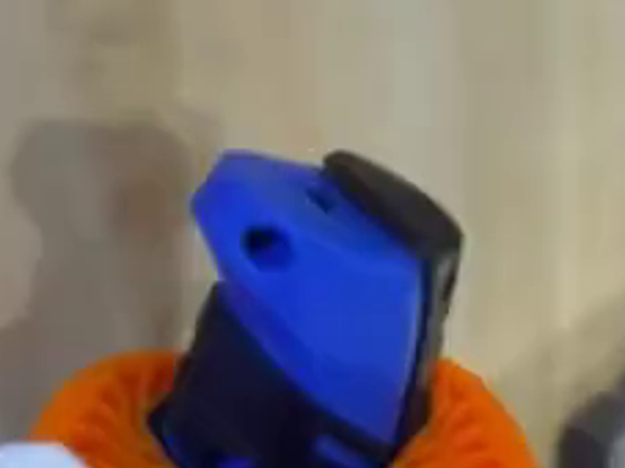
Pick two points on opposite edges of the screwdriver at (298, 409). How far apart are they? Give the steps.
Real size ≈ 4.1 cm
Endpoints: (173, 383), (416, 434)
Apparent size = sqrt((416 - 173)^2 + (434 - 383)^2) = 248 px
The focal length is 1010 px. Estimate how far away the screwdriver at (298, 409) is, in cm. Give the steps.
Distance = focal length * real size / apparent size = 1010 * 4.1 / 248 = 16.7 cm
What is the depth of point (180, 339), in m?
0.241
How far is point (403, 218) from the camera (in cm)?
16.1
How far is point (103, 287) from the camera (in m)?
0.218
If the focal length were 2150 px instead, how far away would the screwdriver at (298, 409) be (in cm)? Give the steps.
Distance = focal length * real size / apparent size = 2150 * 4.1 / 248 = 35.5 cm
